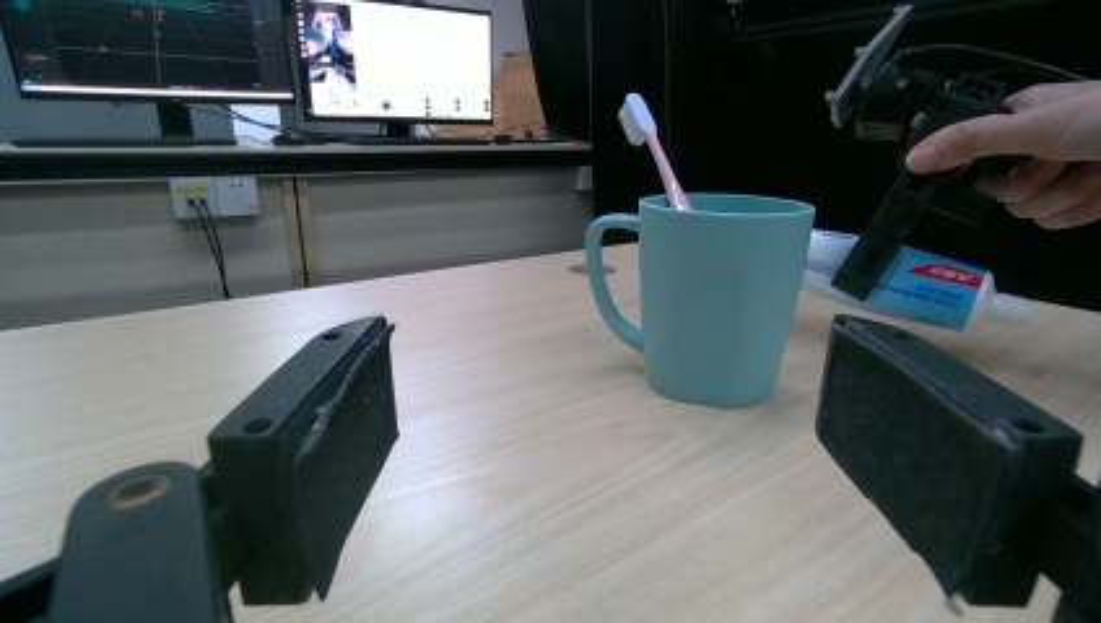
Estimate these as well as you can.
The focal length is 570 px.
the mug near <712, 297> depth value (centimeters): 26.8
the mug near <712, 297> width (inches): 4.3
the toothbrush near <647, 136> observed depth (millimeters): 331
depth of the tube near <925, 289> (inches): 13.0
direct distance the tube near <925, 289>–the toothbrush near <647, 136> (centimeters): 18.7
